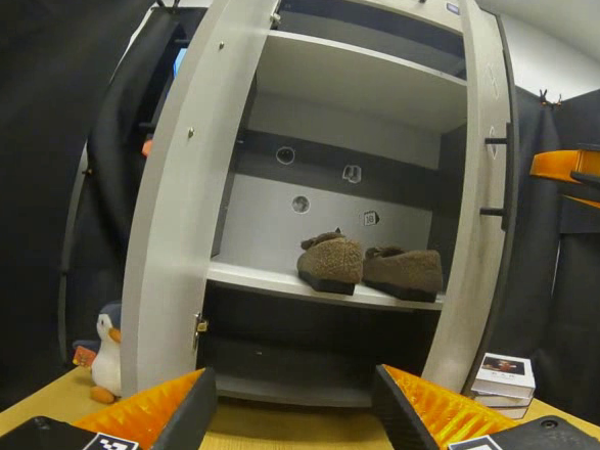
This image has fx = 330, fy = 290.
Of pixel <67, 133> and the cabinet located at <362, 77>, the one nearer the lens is the cabinet located at <362, 77>.
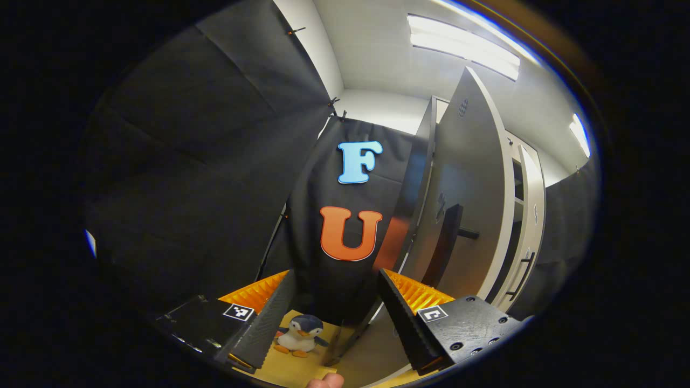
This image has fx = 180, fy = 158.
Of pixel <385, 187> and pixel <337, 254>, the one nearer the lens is pixel <337, 254>.
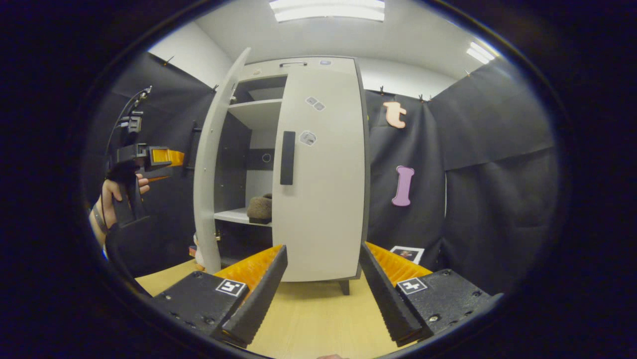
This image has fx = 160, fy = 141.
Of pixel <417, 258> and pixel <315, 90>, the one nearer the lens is pixel <315, 90>.
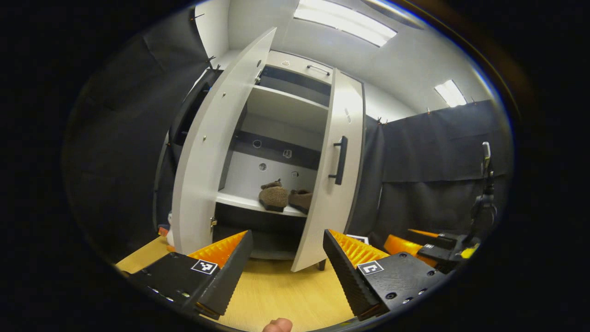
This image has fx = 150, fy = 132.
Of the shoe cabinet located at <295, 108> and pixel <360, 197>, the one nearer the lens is the shoe cabinet located at <295, 108>.
